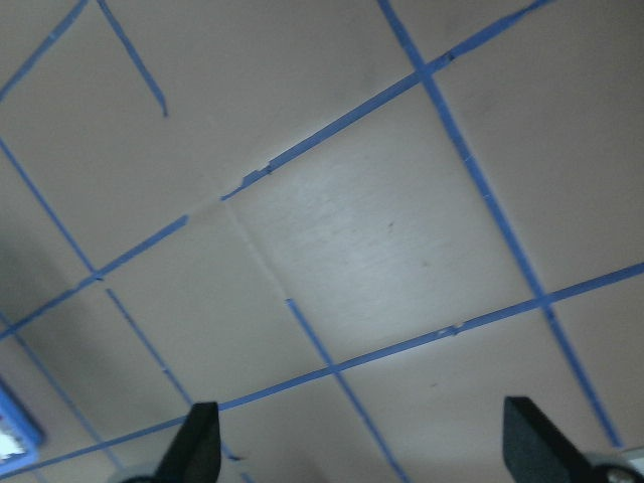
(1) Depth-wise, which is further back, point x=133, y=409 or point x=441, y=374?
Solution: Point x=133, y=409
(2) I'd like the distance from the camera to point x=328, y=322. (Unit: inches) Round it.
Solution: Roughly 21 inches
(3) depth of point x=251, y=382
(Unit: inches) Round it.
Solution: Roughly 24 inches
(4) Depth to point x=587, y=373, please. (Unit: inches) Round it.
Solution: Roughly 18 inches
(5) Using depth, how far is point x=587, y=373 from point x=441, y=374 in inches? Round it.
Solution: Roughly 6 inches
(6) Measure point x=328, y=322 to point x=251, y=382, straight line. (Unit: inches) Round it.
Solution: Roughly 6 inches
